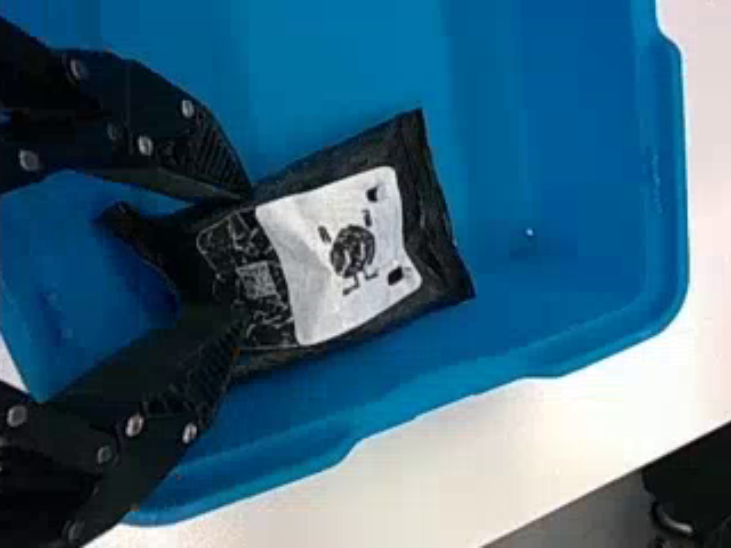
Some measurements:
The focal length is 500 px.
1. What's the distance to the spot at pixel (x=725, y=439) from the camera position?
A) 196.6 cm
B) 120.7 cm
B
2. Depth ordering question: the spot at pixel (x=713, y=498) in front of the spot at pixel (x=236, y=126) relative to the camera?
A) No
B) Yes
A
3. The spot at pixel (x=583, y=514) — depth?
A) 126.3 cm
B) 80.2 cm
A
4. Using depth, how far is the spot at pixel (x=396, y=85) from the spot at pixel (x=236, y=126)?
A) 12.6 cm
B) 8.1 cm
B
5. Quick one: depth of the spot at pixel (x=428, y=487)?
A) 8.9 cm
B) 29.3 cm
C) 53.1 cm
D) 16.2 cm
B
